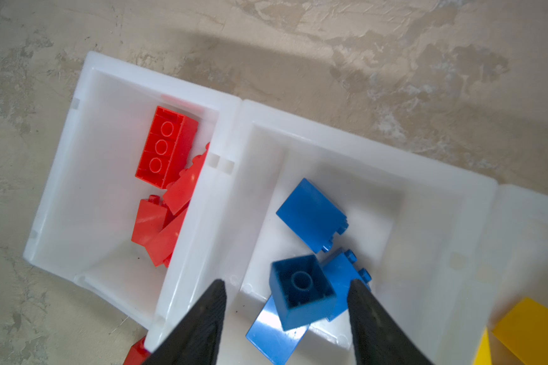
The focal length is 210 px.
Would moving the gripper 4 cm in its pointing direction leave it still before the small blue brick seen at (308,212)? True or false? true
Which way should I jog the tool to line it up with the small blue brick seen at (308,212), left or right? It's right for the small blue brick seen at (308,212).
